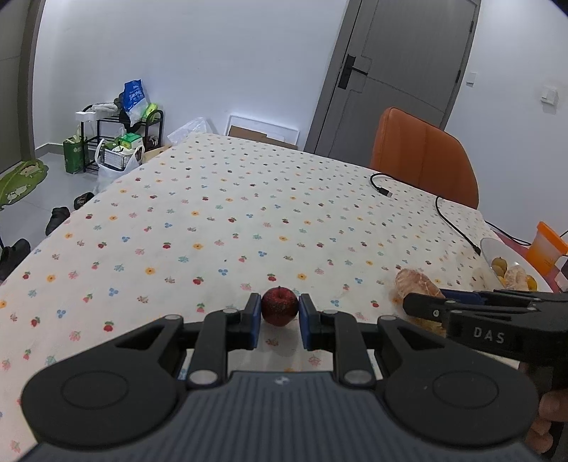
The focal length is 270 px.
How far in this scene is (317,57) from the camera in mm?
1331

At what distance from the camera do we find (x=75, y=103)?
4.780 ft

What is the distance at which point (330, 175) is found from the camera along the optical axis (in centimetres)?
43.1

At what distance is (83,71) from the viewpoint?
1.311m

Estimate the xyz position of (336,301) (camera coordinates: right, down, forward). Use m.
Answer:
(0.043, 0.050, 0.202)

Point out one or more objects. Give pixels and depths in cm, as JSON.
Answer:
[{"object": "small red apple", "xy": [279, 305], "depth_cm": 14.5}]

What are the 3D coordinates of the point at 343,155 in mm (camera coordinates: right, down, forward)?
(410, -547, 1661)

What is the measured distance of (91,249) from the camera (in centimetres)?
17.2

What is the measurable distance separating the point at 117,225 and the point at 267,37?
5.289ft

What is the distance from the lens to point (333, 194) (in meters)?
0.367

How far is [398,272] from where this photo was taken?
0.757 ft

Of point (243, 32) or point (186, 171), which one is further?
point (243, 32)

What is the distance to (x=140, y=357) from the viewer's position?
0.062 metres

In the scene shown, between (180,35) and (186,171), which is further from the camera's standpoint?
(180,35)

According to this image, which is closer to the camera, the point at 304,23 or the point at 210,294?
the point at 210,294

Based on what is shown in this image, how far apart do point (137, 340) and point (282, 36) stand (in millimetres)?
1727

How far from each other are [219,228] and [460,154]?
803mm

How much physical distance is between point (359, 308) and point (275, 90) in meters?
1.600
